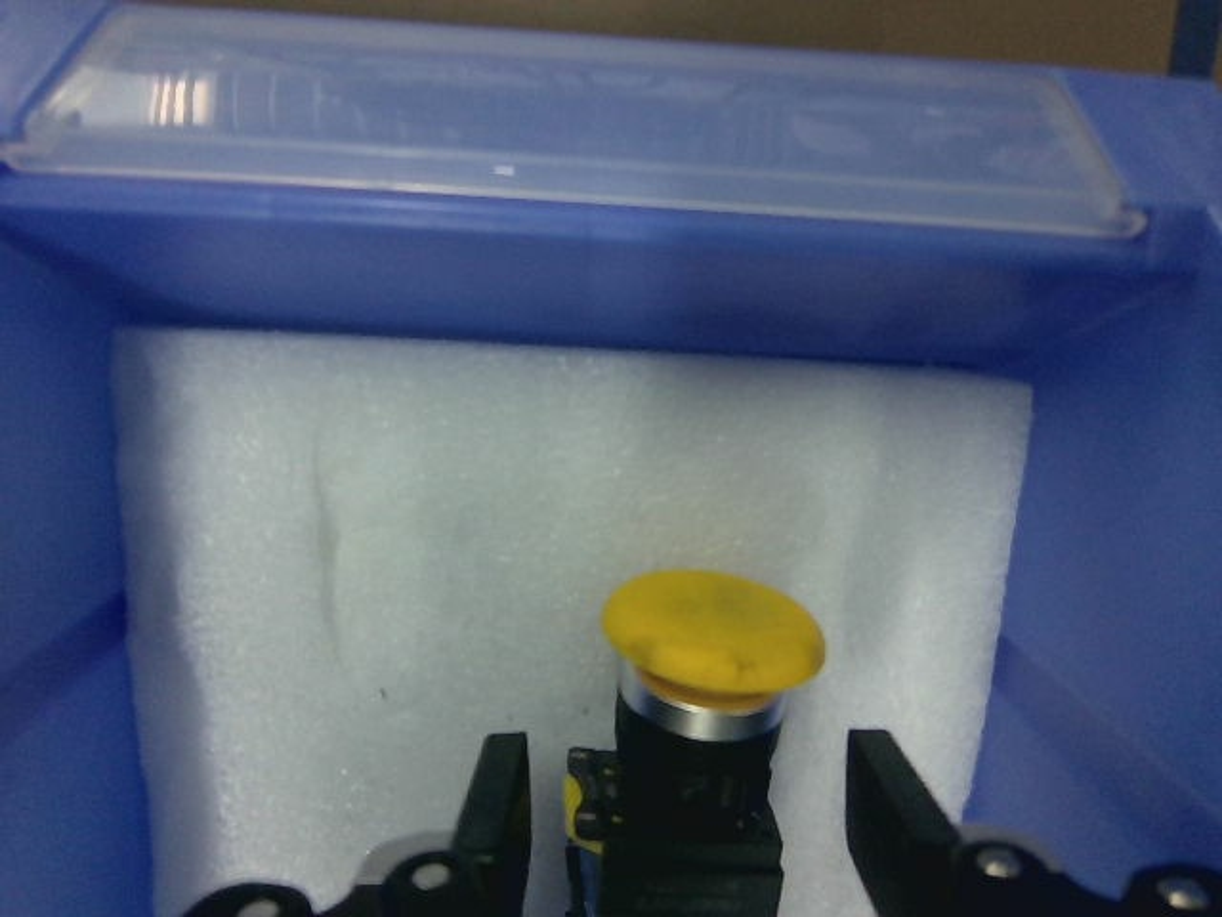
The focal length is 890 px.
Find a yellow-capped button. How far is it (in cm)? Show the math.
Location: (711, 631)
Endpoints: (603, 615), (823, 651)
Apparent size = √((823 - 603)² + (651 - 615)²) = 223 px
Actual size ≈ 3.7 cm
Depth = focal length · actual size / apparent size = 890 · 3.7 / 223 = 14.8 cm
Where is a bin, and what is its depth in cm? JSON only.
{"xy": [1003, 220], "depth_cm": 12.6}
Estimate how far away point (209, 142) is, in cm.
12.1
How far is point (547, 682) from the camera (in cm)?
17.7
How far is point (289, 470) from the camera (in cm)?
16.6
